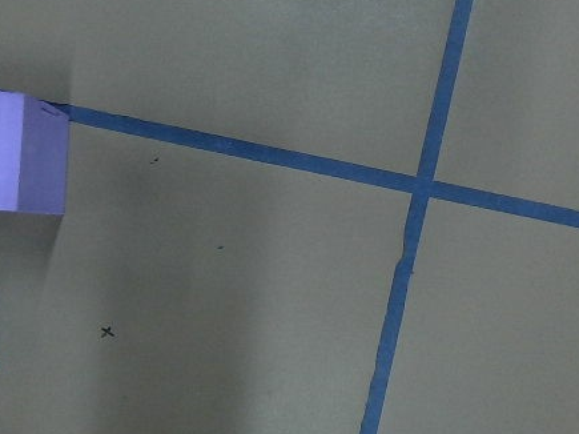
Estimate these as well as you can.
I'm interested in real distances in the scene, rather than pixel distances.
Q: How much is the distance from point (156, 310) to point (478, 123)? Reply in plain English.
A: Close to 22 cm.
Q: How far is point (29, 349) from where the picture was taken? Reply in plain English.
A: 37 cm or so.
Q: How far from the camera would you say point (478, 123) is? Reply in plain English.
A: 36 cm or so.
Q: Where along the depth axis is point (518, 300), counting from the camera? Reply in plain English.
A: I'd estimate 36 cm.
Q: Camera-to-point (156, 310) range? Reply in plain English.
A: About 36 cm from the camera.
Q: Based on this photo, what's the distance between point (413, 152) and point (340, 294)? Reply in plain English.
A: approx 9 cm
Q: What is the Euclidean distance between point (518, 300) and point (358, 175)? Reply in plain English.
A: It comes to 12 cm.
